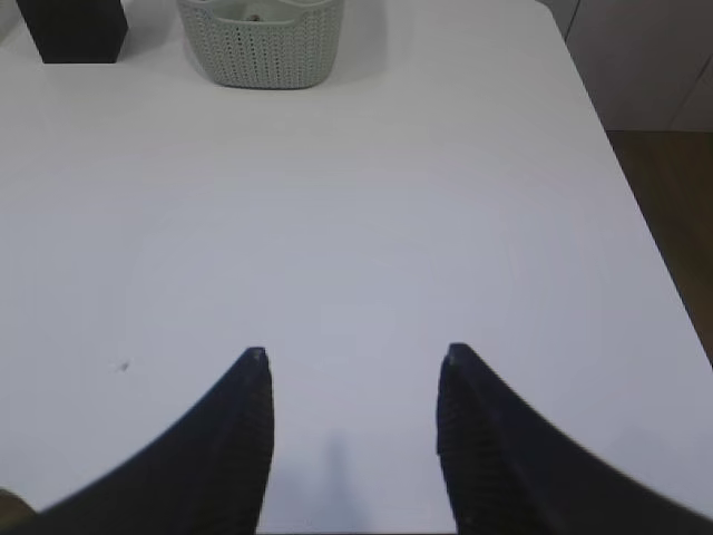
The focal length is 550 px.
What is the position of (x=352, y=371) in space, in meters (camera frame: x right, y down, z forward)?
(-0.004, 0.082, 0.354)

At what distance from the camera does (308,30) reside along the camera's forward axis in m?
0.481

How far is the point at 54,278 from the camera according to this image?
39.2cm

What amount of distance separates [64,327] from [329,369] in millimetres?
180

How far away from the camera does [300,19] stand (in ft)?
1.536

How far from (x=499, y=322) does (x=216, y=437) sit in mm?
323

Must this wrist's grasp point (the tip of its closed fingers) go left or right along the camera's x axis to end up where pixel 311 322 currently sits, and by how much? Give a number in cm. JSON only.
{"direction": "left", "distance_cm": 3.1}

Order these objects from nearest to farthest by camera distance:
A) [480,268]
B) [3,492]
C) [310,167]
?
[3,492] < [480,268] < [310,167]

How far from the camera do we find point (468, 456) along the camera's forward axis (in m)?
0.096

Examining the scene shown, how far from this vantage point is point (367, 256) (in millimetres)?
413

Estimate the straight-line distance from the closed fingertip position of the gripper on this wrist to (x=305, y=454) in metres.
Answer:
0.223

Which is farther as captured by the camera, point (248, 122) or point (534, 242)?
point (248, 122)

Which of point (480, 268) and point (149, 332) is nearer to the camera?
point (149, 332)

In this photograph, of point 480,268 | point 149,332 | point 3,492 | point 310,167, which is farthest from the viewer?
point 310,167

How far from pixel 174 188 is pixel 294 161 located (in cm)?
10.3

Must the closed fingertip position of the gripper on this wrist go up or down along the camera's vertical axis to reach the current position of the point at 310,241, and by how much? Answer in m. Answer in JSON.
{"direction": "up", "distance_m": 0.029}

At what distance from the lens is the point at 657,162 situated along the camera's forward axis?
1529 millimetres

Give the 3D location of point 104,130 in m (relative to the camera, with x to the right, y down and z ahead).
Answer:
(-0.227, -0.103, 0.493)

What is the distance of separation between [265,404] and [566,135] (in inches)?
18.56

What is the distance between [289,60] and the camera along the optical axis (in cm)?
50.5

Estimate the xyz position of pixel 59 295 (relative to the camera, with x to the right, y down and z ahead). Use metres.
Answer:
(-0.207, 0.035, 0.383)

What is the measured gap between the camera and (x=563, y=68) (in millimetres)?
575

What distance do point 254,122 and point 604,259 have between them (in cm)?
32.3

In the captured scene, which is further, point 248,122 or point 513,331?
point 248,122

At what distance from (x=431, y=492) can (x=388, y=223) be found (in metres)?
0.201

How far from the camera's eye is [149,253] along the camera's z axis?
0.408m

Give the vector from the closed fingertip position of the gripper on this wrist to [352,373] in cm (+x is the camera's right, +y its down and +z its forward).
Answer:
(-0.3, 5.7, 23.1)
